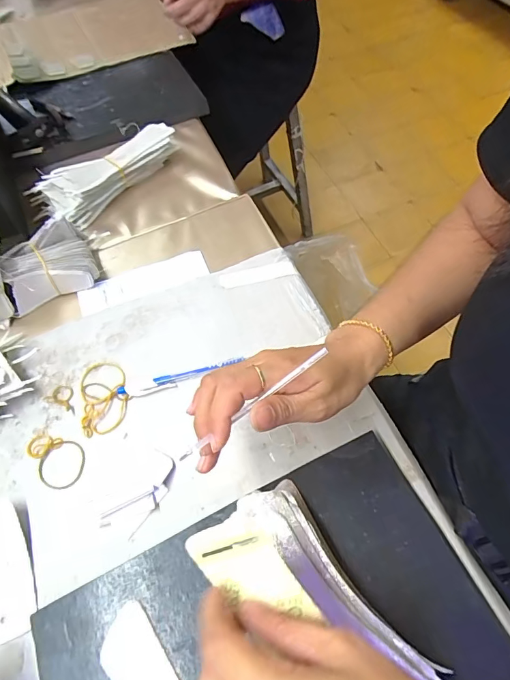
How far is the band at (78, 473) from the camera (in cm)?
39.9
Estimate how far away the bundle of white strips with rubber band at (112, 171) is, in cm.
58.1
